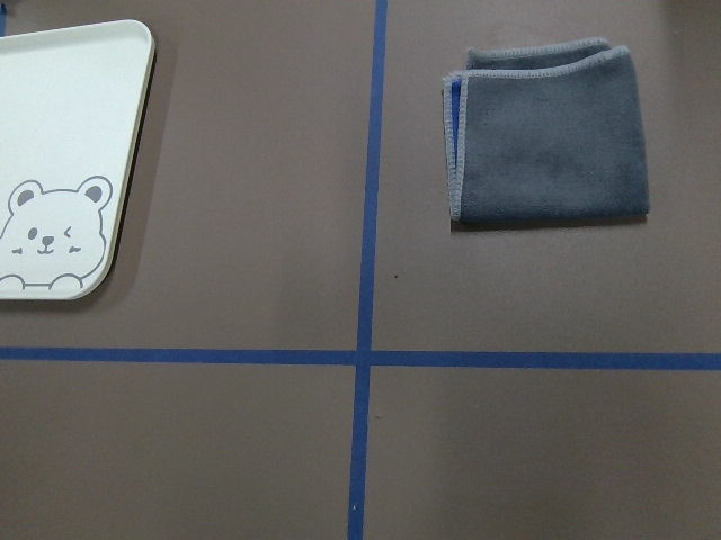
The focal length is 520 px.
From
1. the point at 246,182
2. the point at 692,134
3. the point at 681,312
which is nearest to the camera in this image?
the point at 681,312

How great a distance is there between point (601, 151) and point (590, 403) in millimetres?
164

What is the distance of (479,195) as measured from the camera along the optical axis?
13.83 inches

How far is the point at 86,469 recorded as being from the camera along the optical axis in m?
0.372

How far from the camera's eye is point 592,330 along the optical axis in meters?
0.326

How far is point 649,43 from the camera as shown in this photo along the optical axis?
372 mm

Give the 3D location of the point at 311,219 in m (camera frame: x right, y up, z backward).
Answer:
(-0.038, 0.036, -0.390)

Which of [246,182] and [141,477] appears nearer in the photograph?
[141,477]

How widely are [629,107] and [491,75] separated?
9.5cm

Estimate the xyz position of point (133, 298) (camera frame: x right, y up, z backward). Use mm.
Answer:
(-177, -24, -405)

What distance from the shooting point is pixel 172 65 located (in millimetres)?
465

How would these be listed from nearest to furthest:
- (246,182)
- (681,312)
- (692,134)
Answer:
(681,312) < (692,134) < (246,182)

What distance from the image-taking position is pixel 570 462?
0.307 metres

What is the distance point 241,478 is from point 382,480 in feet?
0.312

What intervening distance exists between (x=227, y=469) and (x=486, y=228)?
0.240m

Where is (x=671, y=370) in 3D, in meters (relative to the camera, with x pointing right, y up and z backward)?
(0.185, -0.061, -0.309)

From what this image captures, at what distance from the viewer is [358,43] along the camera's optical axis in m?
0.428

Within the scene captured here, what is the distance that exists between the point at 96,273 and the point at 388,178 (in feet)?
0.794

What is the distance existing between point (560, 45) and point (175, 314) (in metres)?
0.345

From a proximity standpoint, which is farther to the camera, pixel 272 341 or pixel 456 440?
pixel 272 341

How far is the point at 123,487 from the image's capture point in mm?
362

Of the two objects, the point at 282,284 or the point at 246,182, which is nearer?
the point at 282,284

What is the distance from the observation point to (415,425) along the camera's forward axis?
0.332 metres
